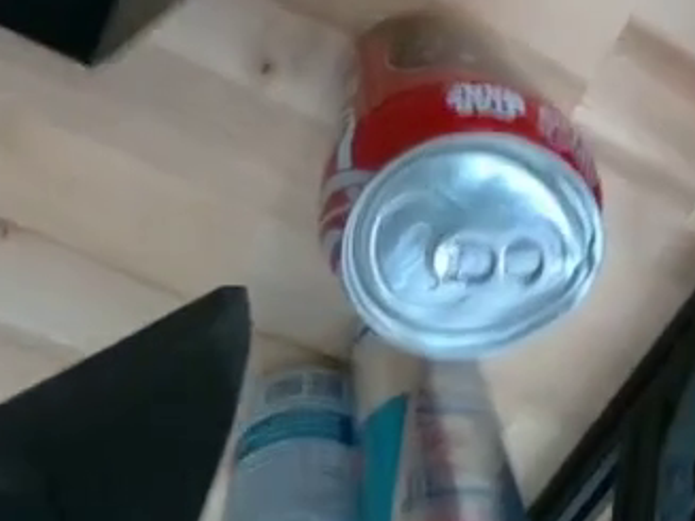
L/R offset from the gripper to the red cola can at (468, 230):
Left 0.1 centimetres
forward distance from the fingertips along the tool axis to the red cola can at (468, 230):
3.6 centimetres
